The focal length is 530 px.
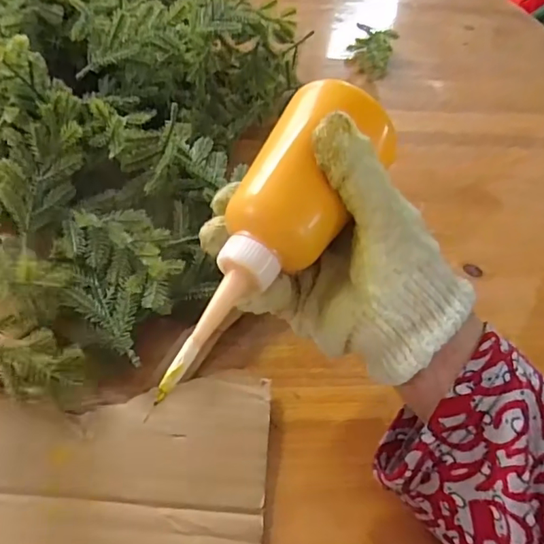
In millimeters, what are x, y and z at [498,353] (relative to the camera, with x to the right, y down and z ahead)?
(110, 39, 258)

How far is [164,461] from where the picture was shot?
11.89 inches

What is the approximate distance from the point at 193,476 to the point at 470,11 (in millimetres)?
725

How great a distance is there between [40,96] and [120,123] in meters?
0.076

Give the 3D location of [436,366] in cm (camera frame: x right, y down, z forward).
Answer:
(8.2, 4.7, 26.3)

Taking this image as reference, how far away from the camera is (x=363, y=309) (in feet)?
0.869

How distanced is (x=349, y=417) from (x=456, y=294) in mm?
120

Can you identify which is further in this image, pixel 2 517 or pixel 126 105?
pixel 126 105

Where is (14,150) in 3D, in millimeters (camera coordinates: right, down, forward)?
(-178, -84, 369)

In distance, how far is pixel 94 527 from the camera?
27.9cm

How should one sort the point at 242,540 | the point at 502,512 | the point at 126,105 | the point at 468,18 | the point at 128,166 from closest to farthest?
the point at 502,512, the point at 242,540, the point at 128,166, the point at 126,105, the point at 468,18

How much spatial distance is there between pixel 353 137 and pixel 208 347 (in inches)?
6.92

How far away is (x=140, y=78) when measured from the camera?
460 millimetres

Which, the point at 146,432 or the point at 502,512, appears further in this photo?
the point at 146,432

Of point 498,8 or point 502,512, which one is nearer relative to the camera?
point 502,512

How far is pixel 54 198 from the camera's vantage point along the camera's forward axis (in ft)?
1.200

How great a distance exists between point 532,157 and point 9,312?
1.568 ft

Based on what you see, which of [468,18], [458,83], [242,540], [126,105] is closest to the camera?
[242,540]

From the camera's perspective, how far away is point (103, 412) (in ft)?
1.028

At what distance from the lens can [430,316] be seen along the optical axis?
0.255 meters

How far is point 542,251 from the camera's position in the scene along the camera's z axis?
0.452m

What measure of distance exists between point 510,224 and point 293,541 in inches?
12.89

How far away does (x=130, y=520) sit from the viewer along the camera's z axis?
0.283 metres
